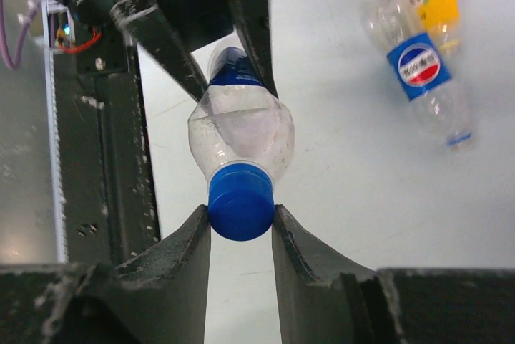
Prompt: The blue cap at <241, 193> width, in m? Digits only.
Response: 0.028

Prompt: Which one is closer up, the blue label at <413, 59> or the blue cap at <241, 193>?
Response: blue cap

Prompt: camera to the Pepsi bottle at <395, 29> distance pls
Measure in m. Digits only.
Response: 0.445

